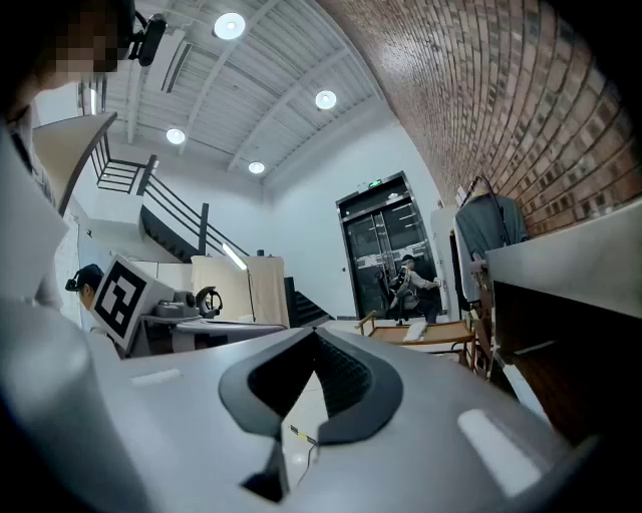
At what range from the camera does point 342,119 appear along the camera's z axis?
12.587 ft

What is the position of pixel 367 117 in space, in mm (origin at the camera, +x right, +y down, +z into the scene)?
(1449, -4022, 3464)

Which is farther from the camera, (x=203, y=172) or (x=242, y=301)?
(x=203, y=172)

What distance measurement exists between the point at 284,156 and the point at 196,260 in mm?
4750

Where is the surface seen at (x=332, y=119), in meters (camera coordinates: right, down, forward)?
(0.449, -4.287, 3.899)

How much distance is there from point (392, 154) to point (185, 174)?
236.28 inches

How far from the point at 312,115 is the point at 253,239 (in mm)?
4445

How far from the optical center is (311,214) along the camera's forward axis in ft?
15.039

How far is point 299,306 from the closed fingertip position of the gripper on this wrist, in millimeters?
4281

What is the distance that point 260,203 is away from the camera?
18.080ft

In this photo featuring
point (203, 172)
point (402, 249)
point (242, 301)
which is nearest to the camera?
point (242, 301)

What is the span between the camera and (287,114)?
3.458 meters

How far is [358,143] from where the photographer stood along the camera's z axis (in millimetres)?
3668

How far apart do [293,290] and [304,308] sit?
106.6 cm

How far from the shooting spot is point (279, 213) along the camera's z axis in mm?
5428

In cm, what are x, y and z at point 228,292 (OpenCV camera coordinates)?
(-169.1, 71.8, 256.0)

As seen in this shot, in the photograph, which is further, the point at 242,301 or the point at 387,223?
the point at 387,223

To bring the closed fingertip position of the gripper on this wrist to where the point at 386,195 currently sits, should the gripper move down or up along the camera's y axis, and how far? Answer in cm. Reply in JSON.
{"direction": "up", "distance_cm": 148.8}

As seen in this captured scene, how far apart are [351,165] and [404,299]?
360.4 cm

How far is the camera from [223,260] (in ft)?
8.624

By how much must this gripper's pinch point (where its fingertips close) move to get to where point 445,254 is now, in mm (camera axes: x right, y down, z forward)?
(1855, -36, 1717)

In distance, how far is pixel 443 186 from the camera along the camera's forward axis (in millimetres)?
2048

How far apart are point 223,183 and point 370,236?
512.5cm

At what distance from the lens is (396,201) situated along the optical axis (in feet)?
10.529

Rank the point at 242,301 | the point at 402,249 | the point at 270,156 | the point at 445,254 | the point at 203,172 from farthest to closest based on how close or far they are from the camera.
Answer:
1. the point at 270,156
2. the point at 203,172
3. the point at 402,249
4. the point at 242,301
5. the point at 445,254

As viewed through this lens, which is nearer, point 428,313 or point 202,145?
point 428,313

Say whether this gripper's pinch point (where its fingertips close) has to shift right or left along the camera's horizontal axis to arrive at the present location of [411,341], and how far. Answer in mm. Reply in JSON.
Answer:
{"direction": "right", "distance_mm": 565}
